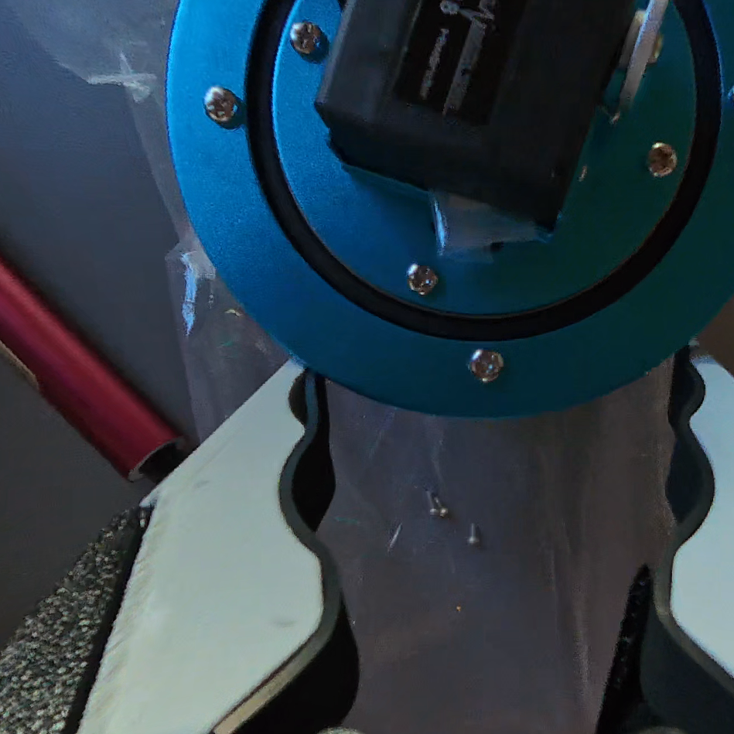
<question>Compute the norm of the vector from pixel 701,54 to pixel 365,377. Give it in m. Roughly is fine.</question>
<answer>Roughly 0.09 m</answer>
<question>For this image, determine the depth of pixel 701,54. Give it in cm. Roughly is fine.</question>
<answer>Roughly 11 cm</answer>
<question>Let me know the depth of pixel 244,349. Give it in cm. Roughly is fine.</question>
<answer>Roughly 21 cm</answer>
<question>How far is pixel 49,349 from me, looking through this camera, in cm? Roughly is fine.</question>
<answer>Roughly 21 cm</answer>
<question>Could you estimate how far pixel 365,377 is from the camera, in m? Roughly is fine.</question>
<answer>Roughly 0.12 m</answer>
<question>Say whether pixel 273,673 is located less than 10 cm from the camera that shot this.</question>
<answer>Yes</answer>
